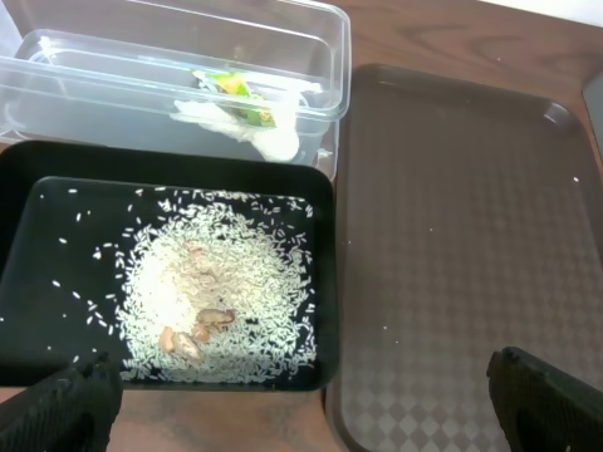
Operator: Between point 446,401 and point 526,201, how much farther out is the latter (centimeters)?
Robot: Around 10.3 cm, I think.
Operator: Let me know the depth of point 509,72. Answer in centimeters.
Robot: It's 52.4 cm away.
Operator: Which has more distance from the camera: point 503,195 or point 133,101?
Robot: That would be point 503,195.
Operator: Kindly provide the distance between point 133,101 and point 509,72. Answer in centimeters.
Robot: About 46.2 cm, straight-line.
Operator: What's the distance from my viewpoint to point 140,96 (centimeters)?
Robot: Roughly 30.7 cm from the viewpoint.
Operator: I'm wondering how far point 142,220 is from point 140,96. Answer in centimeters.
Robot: I'd say 10.6 cm.
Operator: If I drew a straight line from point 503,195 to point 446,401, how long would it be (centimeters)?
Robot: Roughly 22.5 cm in a straight line.
